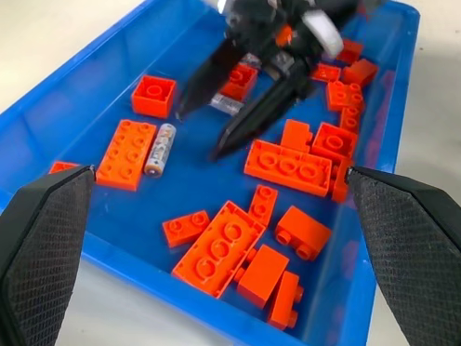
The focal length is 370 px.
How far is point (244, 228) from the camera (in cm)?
23.0
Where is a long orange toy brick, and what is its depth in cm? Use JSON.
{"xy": [209, 265], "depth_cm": 21.2}
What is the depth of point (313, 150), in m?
0.27
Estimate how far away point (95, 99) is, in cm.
29.5
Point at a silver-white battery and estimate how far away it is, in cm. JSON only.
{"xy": [164, 141], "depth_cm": 27.3}
